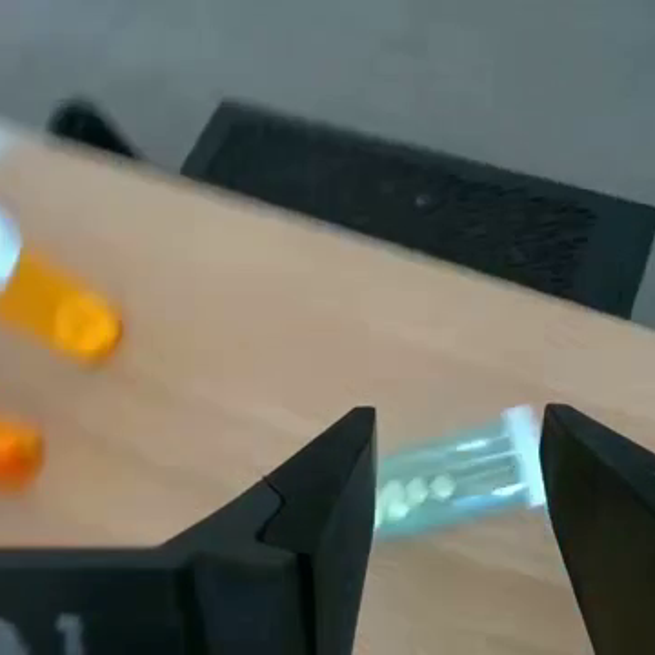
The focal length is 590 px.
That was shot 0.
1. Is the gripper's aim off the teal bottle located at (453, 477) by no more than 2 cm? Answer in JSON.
{"result": false}
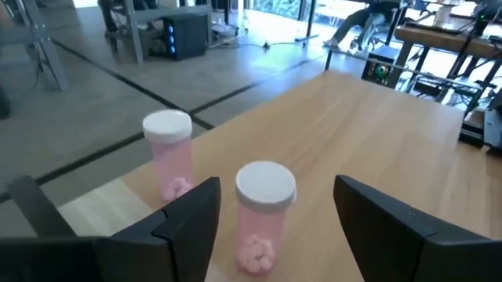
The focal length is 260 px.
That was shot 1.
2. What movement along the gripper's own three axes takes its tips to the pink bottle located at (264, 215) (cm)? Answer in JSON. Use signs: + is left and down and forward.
{"left_cm": 0.5, "down_cm": 1.1, "forward_cm": -0.5}
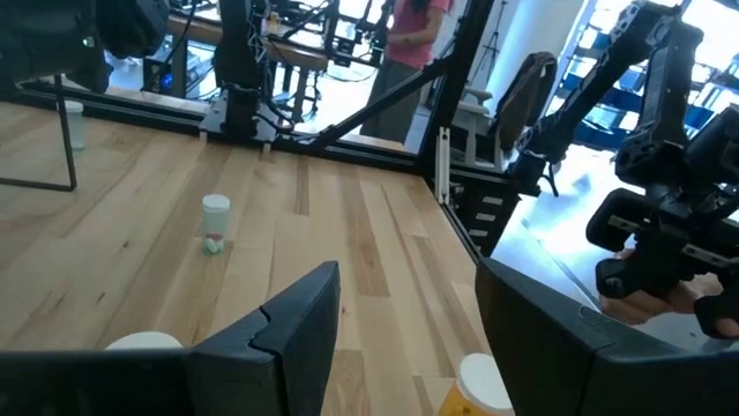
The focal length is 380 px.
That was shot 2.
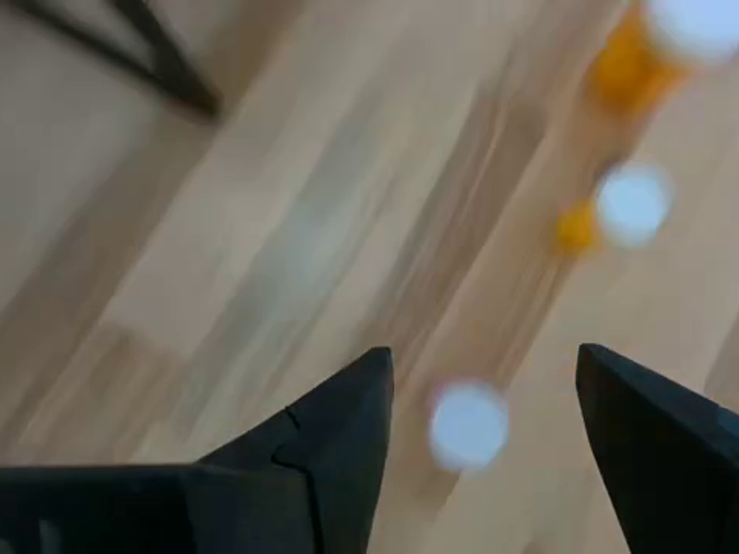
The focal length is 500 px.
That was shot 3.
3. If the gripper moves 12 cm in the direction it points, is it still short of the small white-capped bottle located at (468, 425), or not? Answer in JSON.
{"result": false}
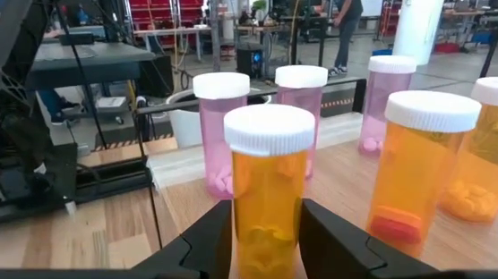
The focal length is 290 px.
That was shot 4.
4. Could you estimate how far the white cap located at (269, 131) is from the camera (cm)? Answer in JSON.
{"result_cm": 8.1}
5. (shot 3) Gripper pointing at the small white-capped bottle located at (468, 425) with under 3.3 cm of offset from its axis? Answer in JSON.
{"result": false}
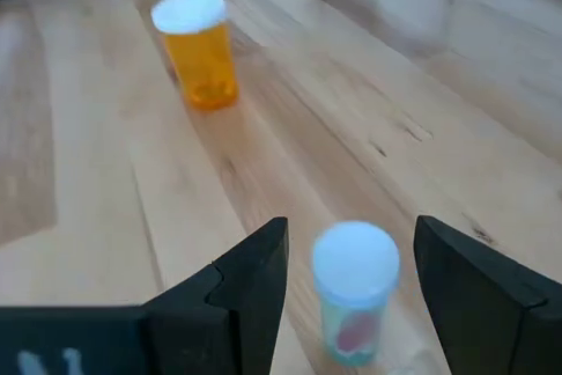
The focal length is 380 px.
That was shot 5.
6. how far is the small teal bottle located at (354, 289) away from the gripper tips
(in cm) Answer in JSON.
{"result_cm": 1.6}
